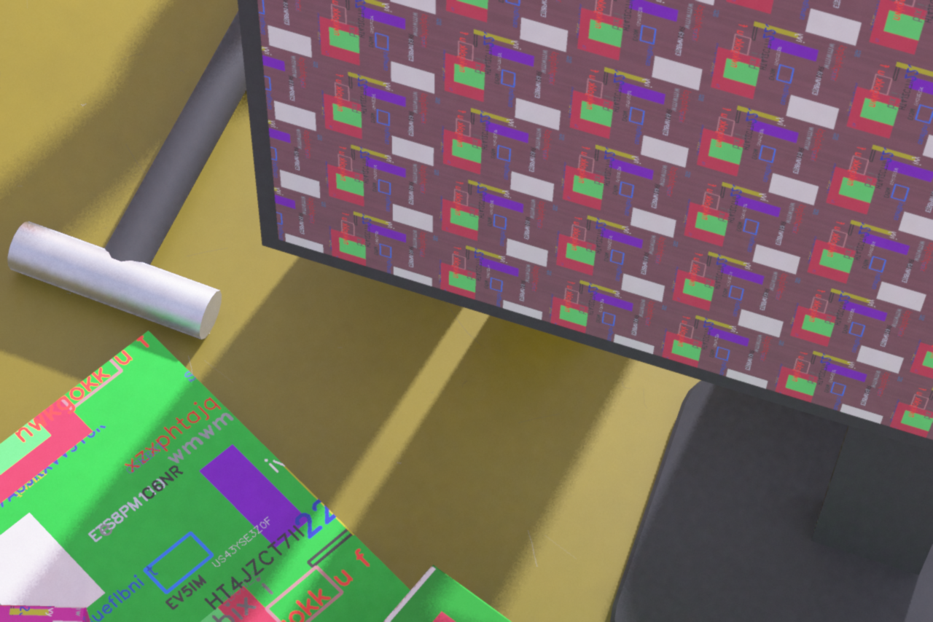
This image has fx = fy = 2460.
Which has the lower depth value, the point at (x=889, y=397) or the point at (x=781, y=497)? the point at (x=889, y=397)
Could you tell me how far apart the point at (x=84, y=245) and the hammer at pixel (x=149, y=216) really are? 4 centimeters
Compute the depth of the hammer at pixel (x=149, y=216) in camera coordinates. 129 centimeters
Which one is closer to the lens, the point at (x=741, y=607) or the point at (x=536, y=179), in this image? the point at (x=536, y=179)
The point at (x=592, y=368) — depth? 128 centimeters
